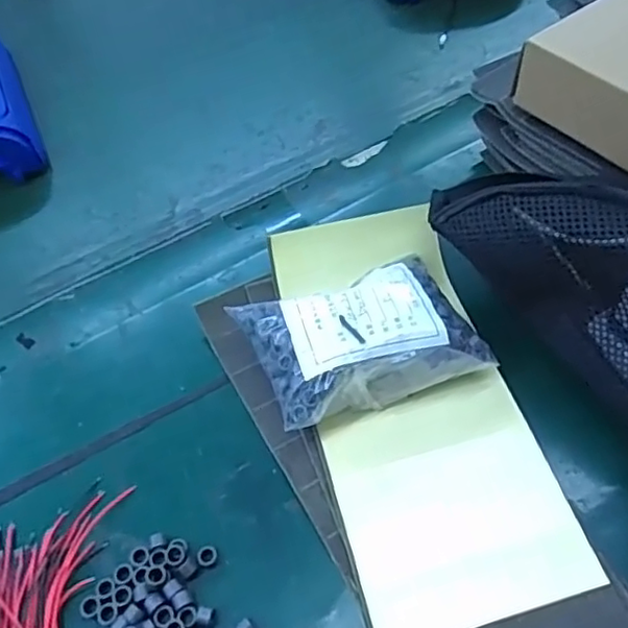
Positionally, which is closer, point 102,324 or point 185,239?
point 102,324

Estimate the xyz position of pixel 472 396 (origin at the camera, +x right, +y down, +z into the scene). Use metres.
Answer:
(0.097, 0.050, 0.401)

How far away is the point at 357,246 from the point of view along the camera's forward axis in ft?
1.519

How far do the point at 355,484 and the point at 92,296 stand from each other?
231mm

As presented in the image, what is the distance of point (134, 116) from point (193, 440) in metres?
0.331

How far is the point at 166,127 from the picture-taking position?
575 millimetres

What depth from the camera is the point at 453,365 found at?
1.259ft

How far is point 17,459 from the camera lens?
15.72 inches

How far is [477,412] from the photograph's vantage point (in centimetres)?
39.5

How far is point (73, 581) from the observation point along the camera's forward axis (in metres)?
0.352

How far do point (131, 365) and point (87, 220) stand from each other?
0.155 metres

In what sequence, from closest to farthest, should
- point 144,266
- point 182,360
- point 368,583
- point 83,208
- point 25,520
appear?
point 368,583 < point 25,520 < point 182,360 < point 144,266 < point 83,208

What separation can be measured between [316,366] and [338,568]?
0.345 ft

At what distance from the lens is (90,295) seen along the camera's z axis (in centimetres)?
46.8

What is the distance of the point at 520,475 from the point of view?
37.2cm

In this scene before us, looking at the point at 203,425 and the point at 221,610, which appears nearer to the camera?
the point at 221,610

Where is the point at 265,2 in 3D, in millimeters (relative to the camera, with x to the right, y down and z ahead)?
(-54, -347, 702)

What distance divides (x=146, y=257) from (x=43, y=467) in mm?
166

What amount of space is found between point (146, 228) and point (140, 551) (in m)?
0.249

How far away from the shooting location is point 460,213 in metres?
0.394

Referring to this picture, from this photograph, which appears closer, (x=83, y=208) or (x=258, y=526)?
(x=258, y=526)

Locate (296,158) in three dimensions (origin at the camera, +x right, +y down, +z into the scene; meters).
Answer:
(-0.015, -0.135, 0.553)

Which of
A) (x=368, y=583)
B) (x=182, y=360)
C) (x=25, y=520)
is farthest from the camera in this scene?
(x=182, y=360)
